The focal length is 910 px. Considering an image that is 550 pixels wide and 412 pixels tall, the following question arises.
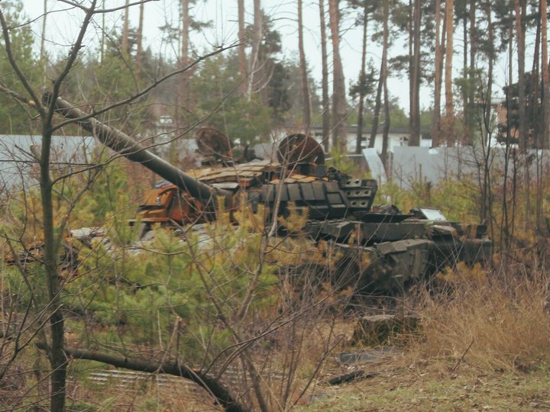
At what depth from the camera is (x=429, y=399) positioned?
6306 mm

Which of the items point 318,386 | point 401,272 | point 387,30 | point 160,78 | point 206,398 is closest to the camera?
point 160,78

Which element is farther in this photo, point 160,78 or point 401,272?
point 401,272

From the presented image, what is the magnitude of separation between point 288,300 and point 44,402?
2074 millimetres

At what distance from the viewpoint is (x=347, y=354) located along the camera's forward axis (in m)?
7.93

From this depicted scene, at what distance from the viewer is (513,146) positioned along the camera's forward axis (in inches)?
474

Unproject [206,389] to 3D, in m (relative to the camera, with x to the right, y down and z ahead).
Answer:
(-0.34, 0.92, 4.52)

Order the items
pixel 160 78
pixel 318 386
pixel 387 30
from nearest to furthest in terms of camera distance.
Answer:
pixel 160 78, pixel 318 386, pixel 387 30

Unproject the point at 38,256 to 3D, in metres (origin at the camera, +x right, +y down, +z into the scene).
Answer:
(-1.22, 0.26, 4.65)

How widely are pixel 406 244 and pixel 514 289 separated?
7.49 feet

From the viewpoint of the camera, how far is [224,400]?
4.65 m

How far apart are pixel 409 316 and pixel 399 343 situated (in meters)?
0.38

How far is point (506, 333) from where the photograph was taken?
7236mm

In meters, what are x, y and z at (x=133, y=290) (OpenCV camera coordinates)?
(-0.96, 0.57, 6.13)

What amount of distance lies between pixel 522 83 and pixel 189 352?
1645cm

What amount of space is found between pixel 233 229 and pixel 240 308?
259cm

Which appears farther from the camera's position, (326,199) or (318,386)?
(326,199)

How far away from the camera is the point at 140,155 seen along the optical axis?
18.6ft

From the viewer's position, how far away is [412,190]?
1938cm

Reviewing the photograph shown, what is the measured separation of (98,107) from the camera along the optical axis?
208 inches

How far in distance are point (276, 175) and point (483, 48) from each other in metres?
19.0

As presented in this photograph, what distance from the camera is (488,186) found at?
38.4 ft
